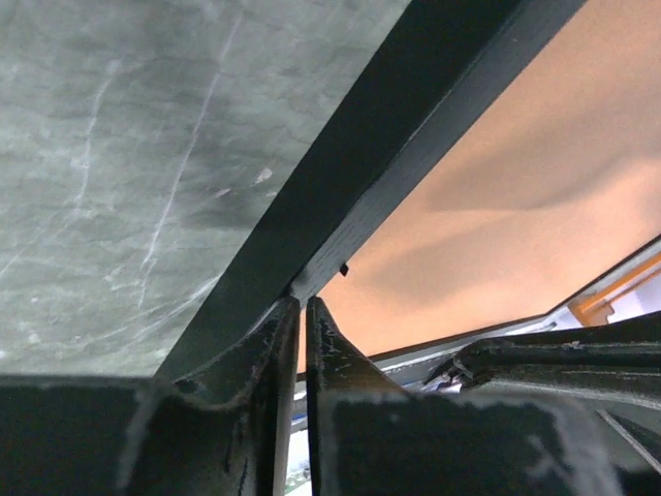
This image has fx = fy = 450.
**Question:** Is the spot at pixel x=249, y=190 less than 300mm out from the lens? (yes/no)
**Answer:** Yes.

**Question:** Tell me the distance between the spot at pixel x=353, y=228 and the spot at pixel x=635, y=293. I need it in mm. Reply in plain English.
**Answer:** About 833mm.

**Question:** Is the spot at pixel x=635, y=293 out past 1500mm from the camera? (yes/no)
**Answer:** No.

**Question:** Has the spot at pixel x=353, y=228 got more than 100mm of space between it and the camera? (yes/no)
**Answer:** Yes.

